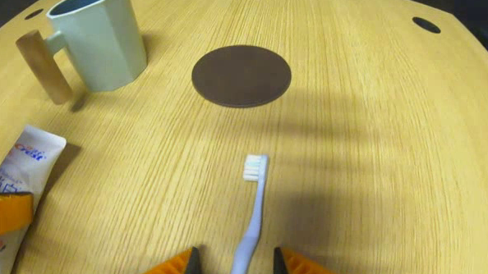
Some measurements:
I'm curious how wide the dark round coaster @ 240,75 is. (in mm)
I'd say 88 millimeters.
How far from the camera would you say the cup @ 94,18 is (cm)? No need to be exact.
It's roughly 16 centimeters from the lens.
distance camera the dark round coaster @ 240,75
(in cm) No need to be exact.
I'd say 23 centimeters.
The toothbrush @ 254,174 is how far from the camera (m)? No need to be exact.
0.17 meters, roughly.
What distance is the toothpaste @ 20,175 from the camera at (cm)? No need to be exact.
Close to 14 centimeters.
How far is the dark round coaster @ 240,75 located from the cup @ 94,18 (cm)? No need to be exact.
The distance is about 14 centimeters.
